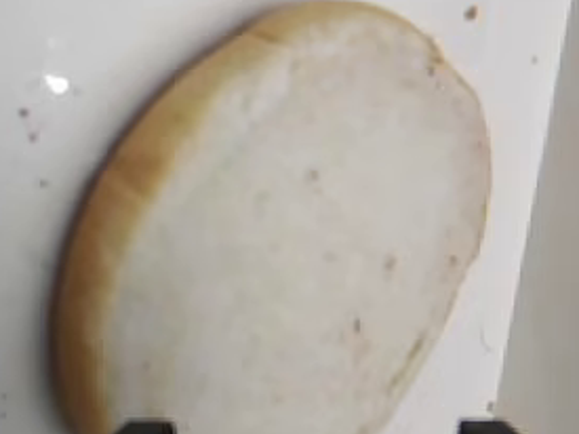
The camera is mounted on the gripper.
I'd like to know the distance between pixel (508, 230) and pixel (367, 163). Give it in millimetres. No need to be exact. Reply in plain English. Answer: Going straight from pixel (508, 230) to pixel (367, 163) covers 81mm.
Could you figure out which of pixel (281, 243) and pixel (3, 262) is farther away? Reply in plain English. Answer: Of pixel (281, 243) and pixel (3, 262), the one with the larger depth is pixel (281, 243).
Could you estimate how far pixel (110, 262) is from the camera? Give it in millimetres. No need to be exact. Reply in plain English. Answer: Judging by eye, pixel (110, 262) is 137mm from the camera.
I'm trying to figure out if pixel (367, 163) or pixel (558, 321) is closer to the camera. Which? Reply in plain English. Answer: Looking at pixel (367, 163) and pixel (558, 321), what sits nearer the lens is pixel (367, 163).
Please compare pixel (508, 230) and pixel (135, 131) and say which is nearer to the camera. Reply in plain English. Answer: In the comparison between pixel (508, 230) and pixel (135, 131), the closer to the camera is pixel (135, 131).
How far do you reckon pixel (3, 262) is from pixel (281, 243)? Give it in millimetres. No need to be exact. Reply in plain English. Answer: A string stretched from pixel (3, 262) to pixel (281, 243) would measure 43mm.
